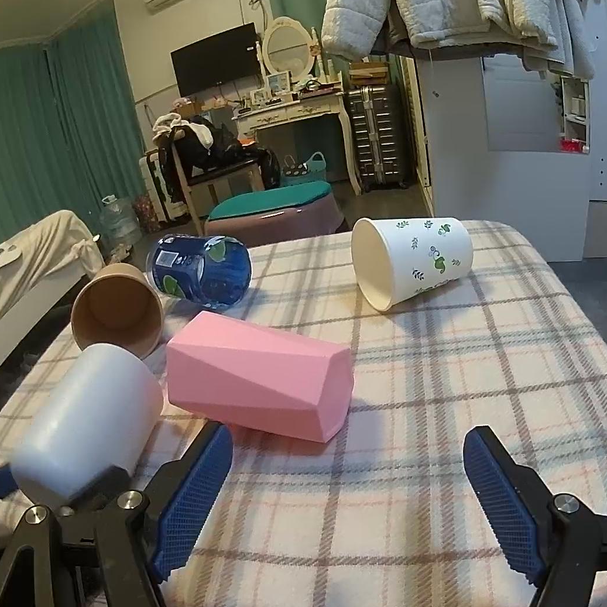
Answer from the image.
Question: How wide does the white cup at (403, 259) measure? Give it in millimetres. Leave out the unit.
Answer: 59

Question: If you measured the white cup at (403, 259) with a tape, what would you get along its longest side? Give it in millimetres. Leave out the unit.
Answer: 97

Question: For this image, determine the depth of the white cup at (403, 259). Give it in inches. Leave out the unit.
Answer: 9.6

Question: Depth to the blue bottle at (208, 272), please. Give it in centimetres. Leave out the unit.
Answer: 30.2

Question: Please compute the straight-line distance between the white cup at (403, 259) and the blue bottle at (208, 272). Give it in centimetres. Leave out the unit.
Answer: 17.3

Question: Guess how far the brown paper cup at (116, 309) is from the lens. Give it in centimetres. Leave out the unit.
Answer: 32.6

